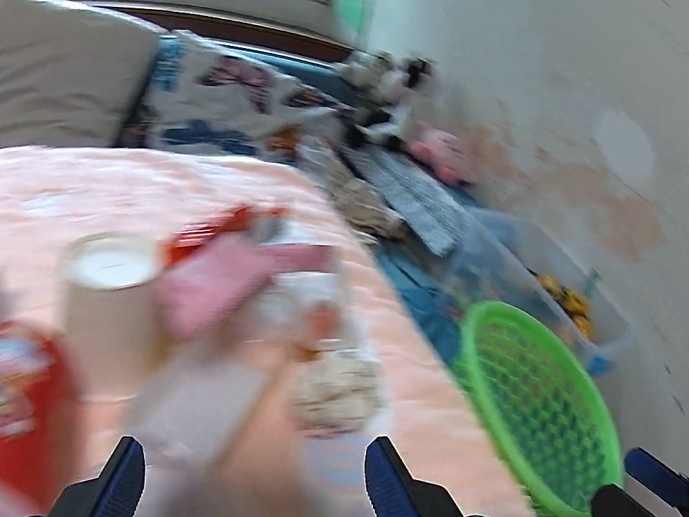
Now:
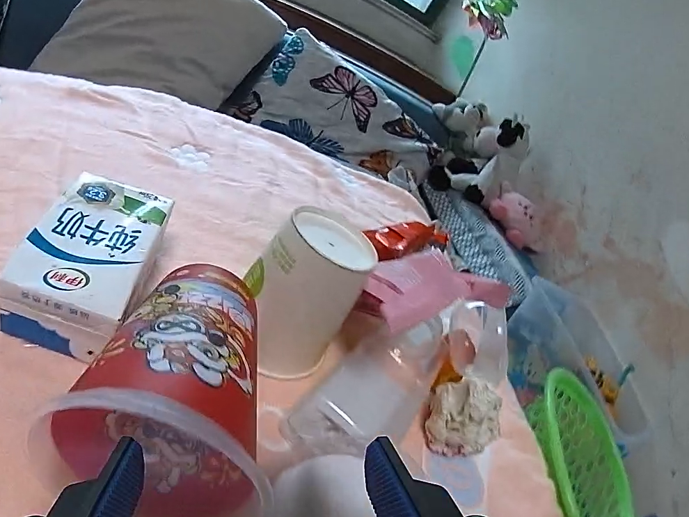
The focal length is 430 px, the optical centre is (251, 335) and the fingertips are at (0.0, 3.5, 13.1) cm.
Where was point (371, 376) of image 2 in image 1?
[218, 373]
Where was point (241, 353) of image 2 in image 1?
[13, 400]
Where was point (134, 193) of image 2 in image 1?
out of view
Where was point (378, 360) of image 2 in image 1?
[232, 354]
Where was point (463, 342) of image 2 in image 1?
[314, 315]
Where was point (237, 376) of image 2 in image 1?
out of view
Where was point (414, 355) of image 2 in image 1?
[276, 338]
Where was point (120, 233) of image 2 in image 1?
out of view
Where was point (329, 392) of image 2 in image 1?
[165, 402]
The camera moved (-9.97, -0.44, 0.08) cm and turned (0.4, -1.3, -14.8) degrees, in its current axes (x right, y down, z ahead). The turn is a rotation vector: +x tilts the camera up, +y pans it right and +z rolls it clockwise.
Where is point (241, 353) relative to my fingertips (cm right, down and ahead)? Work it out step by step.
In image 1: (13, 400)
Lens distortion: too large to triangulate
Depth by eye ~ 16.7 cm
Right of the camera = (x - centre x) * depth / focal length = (241 - 251) * 16.7 / 430 = -0.4 cm
Down from the camera = (y - centre y) * depth / focal length = (353 - 335) * 16.7 / 430 = 0.7 cm
Offset = (right, down, depth) - fingertips = (-0.4, 0.7, 16.7) - (0.0, 3.5, 13.1) = (-0.4, -2.8, 3.6) cm
Between the fingers? no
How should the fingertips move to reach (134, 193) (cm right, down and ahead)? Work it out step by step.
In image 1: out of view, so can't triangulate
Depth by eye ~ 24.1 cm
Right of the camera ~ -7.0 cm
Down from the camera ~ -8.5 cm
Offset = (right, down, depth) - fingertips = (-7.0, -8.5, 24.1) - (0.0, 3.5, 13.1) = (-7.0, -12.0, 11.0) cm
Between the fingers? no
